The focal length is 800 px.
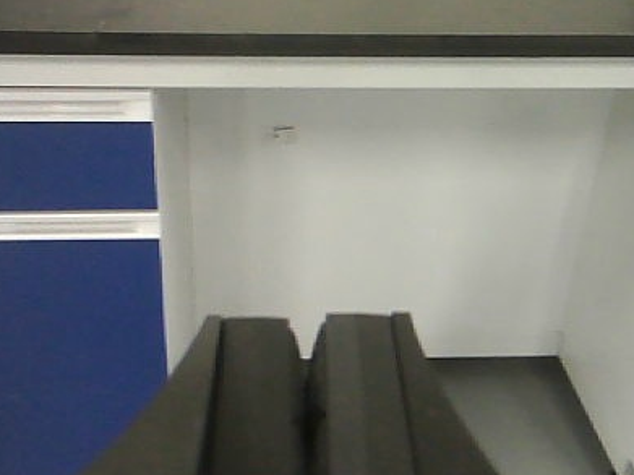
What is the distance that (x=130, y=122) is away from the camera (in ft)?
2.658

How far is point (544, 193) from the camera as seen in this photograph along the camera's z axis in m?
1.311

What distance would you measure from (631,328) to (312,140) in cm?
54.5

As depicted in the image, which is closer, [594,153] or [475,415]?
[594,153]

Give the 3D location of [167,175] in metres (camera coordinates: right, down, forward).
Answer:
(-0.175, -0.072, 0.930)

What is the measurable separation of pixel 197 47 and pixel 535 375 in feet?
3.263

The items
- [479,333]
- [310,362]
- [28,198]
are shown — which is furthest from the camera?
[479,333]

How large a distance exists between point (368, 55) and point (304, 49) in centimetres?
6.4

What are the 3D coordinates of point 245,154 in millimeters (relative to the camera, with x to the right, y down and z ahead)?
(-112, -128, 1230)

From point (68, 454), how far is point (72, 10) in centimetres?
57.3

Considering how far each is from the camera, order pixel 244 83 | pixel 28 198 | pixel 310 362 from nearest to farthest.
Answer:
1. pixel 310 362
2. pixel 244 83
3. pixel 28 198

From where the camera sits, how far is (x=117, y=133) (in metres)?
0.816

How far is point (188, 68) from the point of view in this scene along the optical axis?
0.767m

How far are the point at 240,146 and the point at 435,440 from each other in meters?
1.152

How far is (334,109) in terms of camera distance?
1200 millimetres

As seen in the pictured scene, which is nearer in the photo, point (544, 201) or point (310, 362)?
point (310, 362)

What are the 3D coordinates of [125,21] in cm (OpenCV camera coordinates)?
(-18.7, -21.0, 76.4)

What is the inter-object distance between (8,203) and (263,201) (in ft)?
1.617

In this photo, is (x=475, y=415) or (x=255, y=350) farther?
(x=475, y=415)

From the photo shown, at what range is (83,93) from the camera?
791 mm

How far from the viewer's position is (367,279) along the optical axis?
1.384m

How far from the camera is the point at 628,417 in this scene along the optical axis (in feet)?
4.020

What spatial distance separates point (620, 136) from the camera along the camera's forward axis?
47.05 inches
